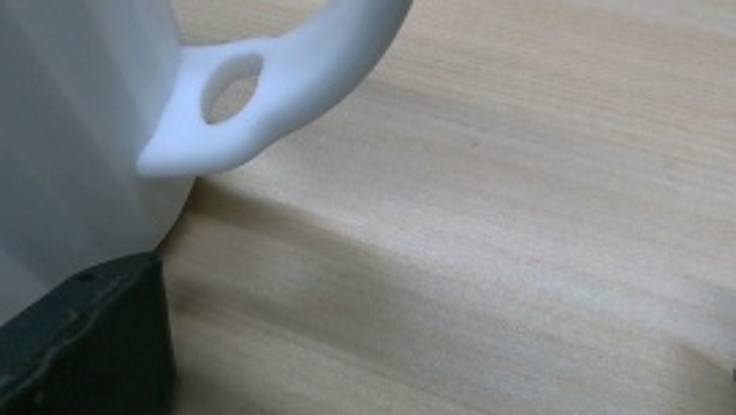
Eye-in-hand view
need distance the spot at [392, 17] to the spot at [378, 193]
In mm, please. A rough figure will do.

50 mm.

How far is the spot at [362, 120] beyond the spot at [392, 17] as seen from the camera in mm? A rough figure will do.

57 mm.

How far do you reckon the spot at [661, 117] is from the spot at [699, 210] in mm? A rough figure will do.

24 mm.

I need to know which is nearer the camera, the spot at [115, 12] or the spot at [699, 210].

The spot at [115, 12].

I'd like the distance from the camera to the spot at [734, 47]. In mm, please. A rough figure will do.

136 mm.

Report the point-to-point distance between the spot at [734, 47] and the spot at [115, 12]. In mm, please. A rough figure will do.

133 mm.

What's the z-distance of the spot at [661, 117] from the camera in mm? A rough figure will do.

124 mm.

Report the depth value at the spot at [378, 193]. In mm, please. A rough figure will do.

116 mm.

